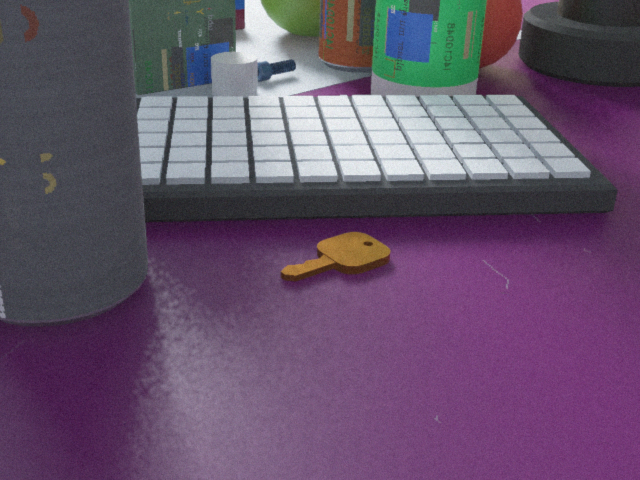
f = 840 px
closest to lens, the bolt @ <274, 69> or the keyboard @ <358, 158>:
The keyboard.
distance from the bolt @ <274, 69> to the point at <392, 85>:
0.09 metres.
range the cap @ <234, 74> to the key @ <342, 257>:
0.21 metres.
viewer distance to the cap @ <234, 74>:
0.50 metres.
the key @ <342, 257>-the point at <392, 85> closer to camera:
The key @ <342, 257>.
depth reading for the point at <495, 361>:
0.27 metres.
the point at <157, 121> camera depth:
0.42 metres.
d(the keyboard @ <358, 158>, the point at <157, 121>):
0.11 metres.
